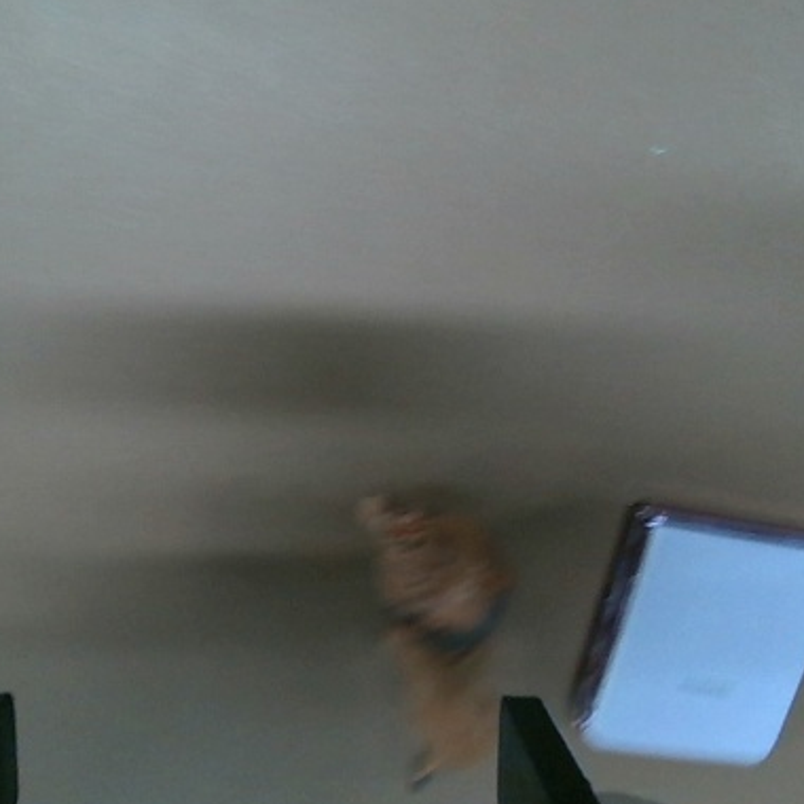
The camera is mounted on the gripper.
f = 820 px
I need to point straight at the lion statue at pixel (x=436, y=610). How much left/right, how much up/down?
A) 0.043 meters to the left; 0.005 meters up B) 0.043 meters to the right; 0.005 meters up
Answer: B
